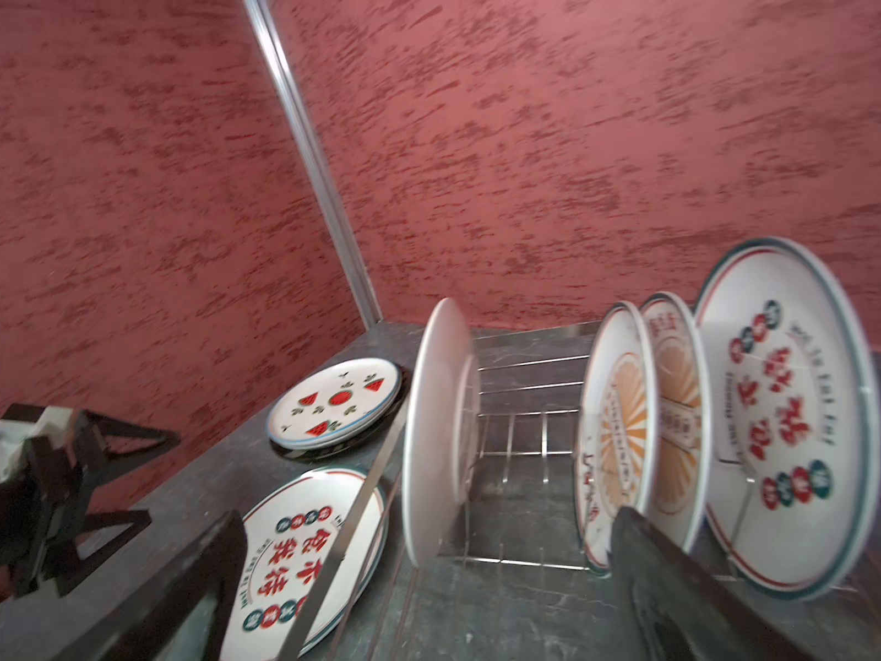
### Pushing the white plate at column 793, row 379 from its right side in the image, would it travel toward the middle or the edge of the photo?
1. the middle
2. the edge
1

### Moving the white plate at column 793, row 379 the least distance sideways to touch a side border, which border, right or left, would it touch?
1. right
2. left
1

